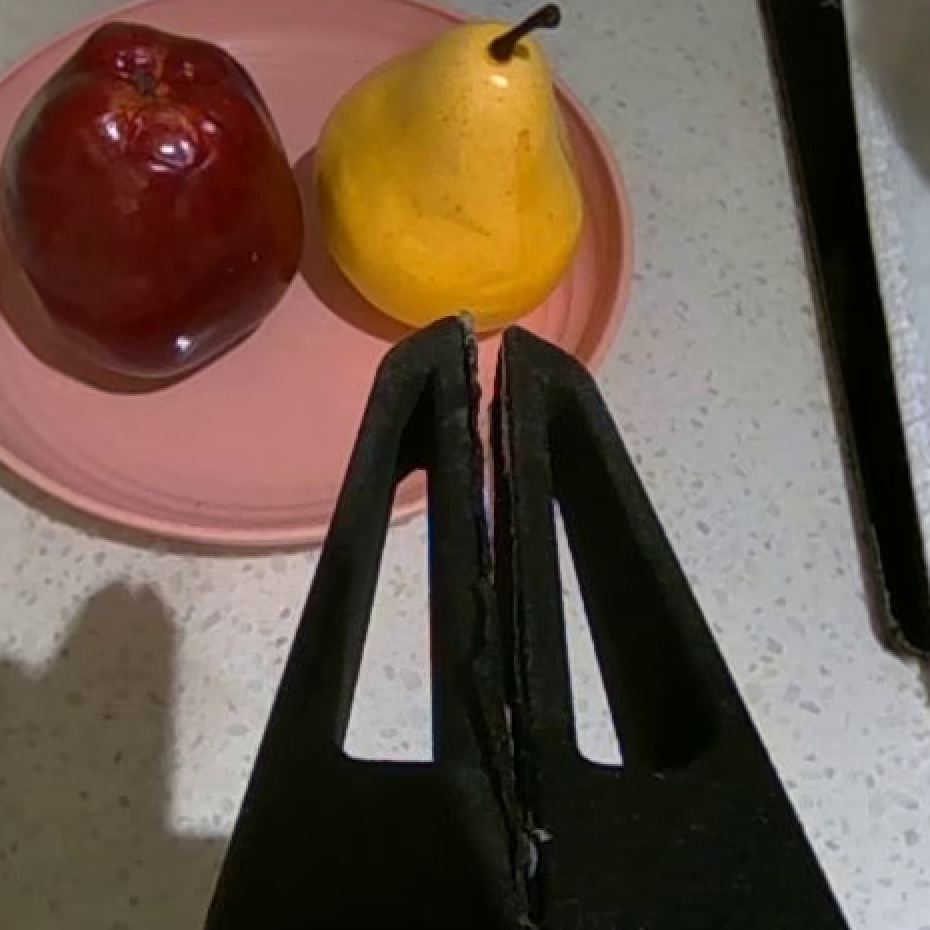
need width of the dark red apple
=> 72 mm
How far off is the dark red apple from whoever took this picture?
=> 278 mm.
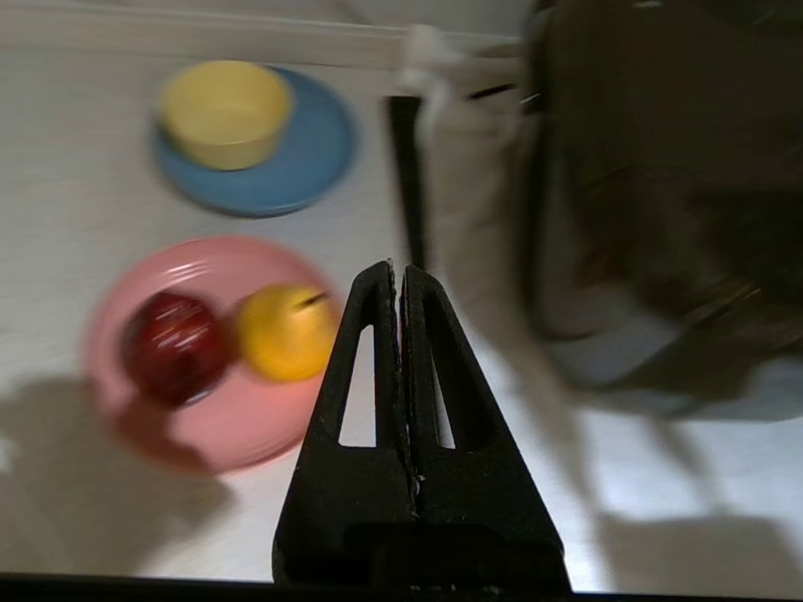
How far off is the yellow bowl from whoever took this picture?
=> 519 mm.
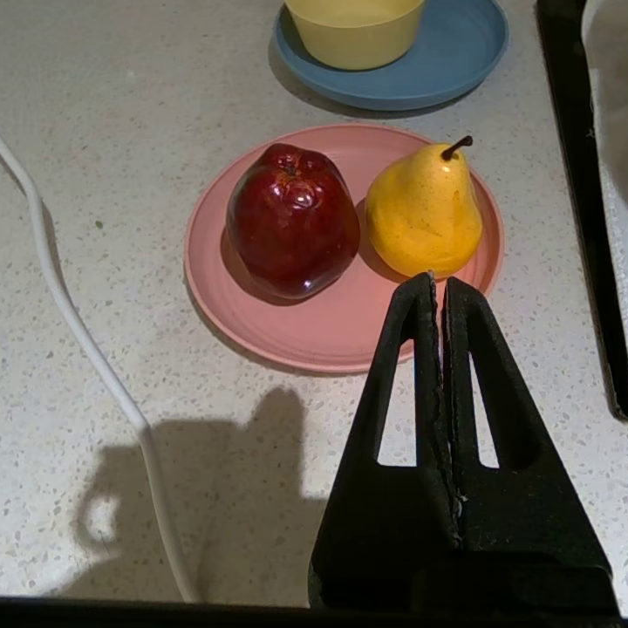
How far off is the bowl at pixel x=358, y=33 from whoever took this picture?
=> 432 mm.
